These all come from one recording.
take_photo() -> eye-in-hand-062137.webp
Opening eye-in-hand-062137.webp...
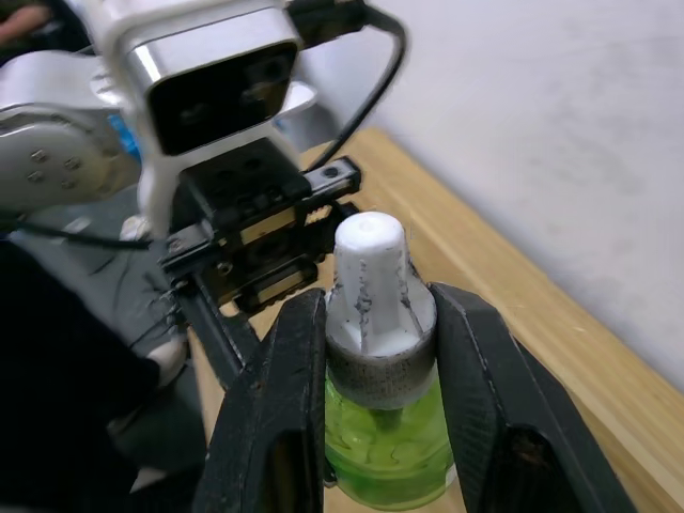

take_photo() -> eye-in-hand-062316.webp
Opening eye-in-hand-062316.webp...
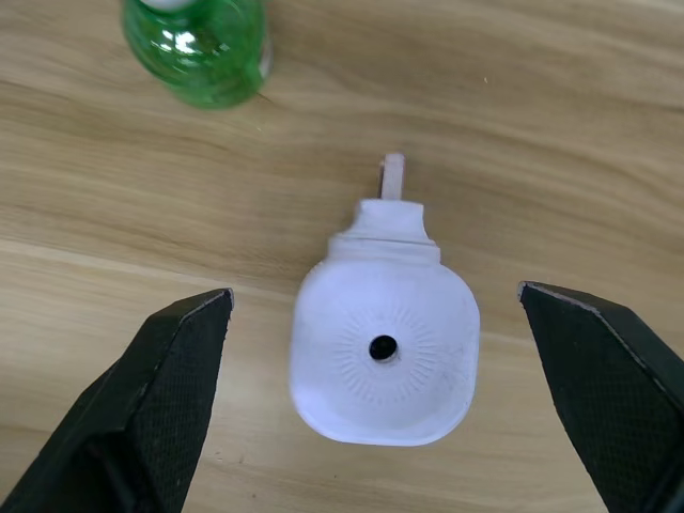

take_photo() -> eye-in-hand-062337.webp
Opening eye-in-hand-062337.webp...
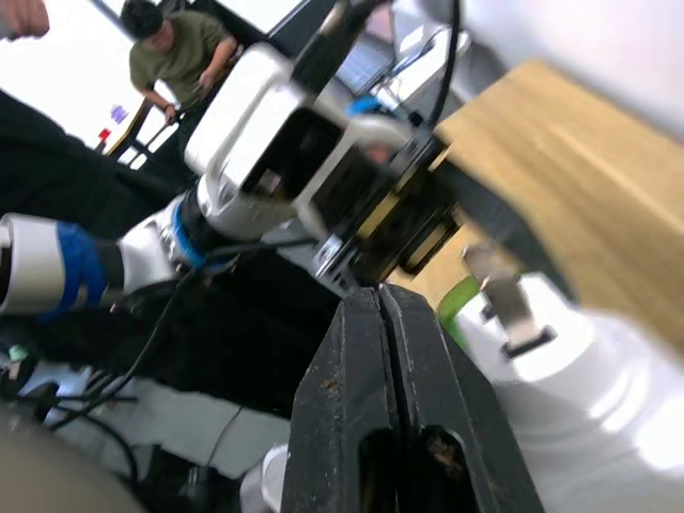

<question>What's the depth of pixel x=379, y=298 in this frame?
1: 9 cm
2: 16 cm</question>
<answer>1</answer>
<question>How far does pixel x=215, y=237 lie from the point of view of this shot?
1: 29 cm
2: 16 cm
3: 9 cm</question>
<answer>1</answer>
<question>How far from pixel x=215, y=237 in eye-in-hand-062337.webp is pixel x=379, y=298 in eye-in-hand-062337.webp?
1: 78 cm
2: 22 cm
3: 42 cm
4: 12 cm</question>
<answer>2</answer>
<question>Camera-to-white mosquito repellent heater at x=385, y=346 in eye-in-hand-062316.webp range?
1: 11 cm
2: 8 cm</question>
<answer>1</answer>
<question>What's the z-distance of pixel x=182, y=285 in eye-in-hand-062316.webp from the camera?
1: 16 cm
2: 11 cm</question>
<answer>1</answer>
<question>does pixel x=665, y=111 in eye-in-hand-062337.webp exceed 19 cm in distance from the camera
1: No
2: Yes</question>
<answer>2</answer>
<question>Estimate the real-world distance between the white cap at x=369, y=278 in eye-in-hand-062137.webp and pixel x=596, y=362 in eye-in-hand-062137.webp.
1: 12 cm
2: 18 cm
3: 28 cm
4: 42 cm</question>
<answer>3</answer>
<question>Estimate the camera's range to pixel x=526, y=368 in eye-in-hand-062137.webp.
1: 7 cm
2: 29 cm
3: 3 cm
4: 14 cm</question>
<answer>1</answer>
